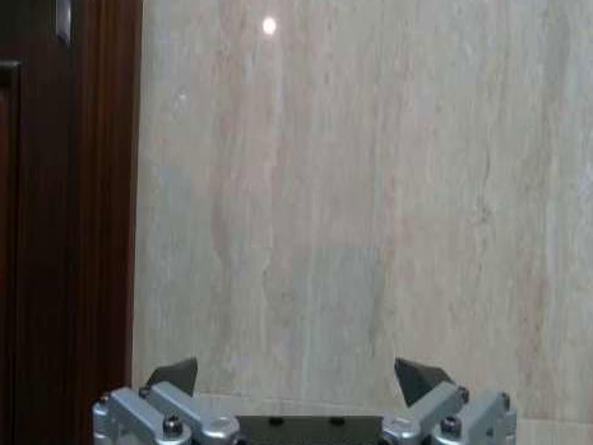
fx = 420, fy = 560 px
Give the depth of pixel (278, 124) relative to the camera. Answer in a sentence.
From where the picture was taken, pixel (278, 124) is about 16.7in away.

Estimate the camera's range to pixel (82, 269). Answer in a sentence.
The distance between the lens and pixel (82, 269) is 15.6in.

Which is closer to the camera if you compare pixel (1, 170) and pixel (435, 286)? Answer in a sentence.
The nearer to the camera, of pixel (1, 170) and pixel (435, 286), is pixel (435, 286).

Camera-to-pixel (69, 256) range? Answer in a sentence.
From the lens, pixel (69, 256) is about 15.8in away.

what depth is pixel (92, 193) at
Answer in a sentence.
The camera is separated from pixel (92, 193) by 15.5in.

From pixel (92, 193), how far is pixel (278, 124)? Answer in a sentence.
The distance from pixel (92, 193) to pixel (278, 124) is 7.6in.

Find the distance between pixel (1, 170) and pixel (82, 269). Answer in a sentence.
Taking depth into account, pixel (1, 170) and pixel (82, 269) are 8.4in apart.

How far away from the viewer does pixel (205, 395) sit? Answer in a sentence.
In this image, the depth of pixel (205, 395) is roughly 16.9in.

